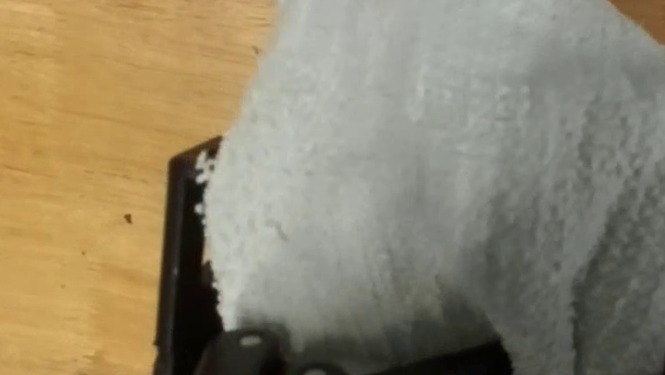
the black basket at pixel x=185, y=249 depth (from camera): 16.4 cm
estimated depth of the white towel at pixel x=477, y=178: 13.3 cm
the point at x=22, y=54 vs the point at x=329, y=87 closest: the point at x=329, y=87
